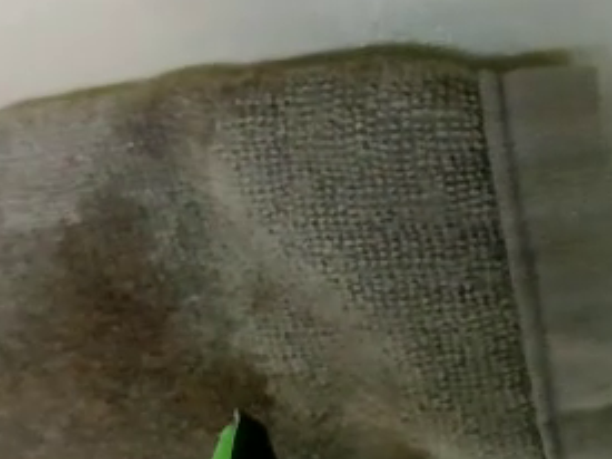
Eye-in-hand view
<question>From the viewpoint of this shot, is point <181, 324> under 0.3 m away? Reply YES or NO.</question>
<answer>YES</answer>
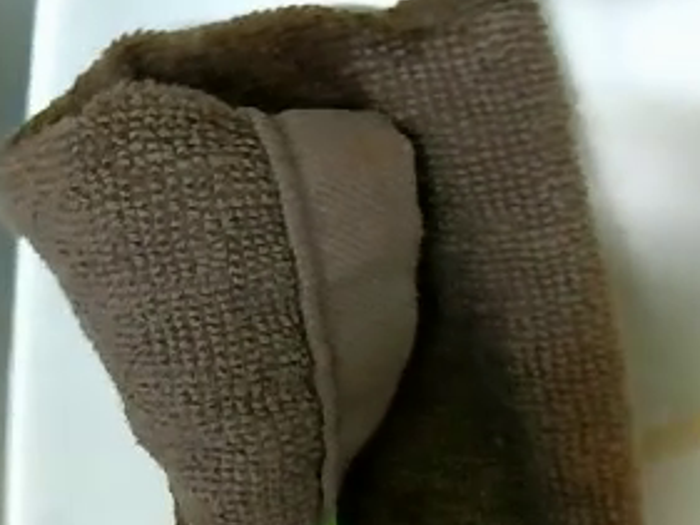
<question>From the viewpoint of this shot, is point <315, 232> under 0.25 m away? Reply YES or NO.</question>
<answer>YES</answer>
